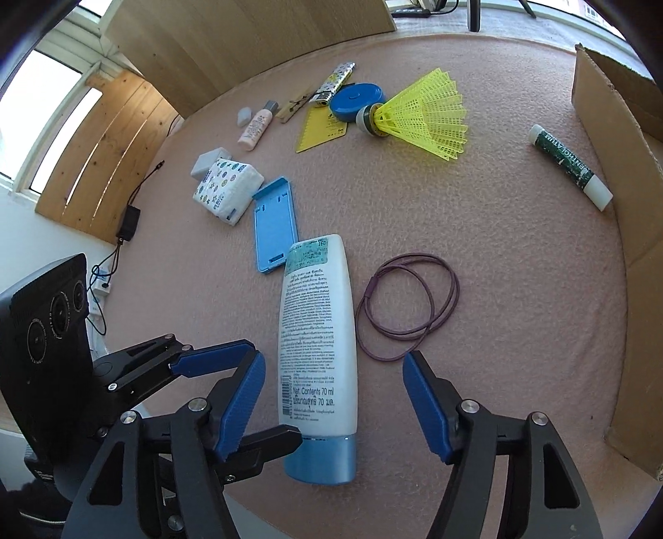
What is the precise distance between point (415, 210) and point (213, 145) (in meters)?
0.328

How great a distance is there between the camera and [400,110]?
0.126m

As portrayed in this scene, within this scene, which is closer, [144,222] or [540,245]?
[540,245]

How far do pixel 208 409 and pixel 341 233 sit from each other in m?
0.131

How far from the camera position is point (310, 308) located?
13.4cm

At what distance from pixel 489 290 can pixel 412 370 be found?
2.44 inches

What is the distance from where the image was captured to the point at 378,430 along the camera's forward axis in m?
0.125

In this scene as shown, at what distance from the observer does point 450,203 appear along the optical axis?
0.136 m

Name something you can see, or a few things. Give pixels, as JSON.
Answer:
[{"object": "green lip balm stick", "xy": [570, 165]}, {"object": "open cardboard box", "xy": [605, 120]}]

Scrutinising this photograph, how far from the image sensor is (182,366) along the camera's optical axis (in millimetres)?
140

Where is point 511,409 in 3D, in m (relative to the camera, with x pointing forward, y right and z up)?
(0.095, 0.091, -0.062)

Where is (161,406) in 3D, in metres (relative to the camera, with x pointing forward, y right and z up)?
(0.227, -0.201, -0.140)

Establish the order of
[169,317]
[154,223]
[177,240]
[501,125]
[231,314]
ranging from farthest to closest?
[154,223] → [177,240] → [169,317] → [231,314] → [501,125]

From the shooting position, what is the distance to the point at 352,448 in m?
0.113

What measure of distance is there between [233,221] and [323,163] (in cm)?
9.5

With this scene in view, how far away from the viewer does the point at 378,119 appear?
0.150 m

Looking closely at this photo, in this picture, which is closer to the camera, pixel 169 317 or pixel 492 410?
pixel 492 410

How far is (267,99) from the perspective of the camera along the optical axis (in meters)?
0.277
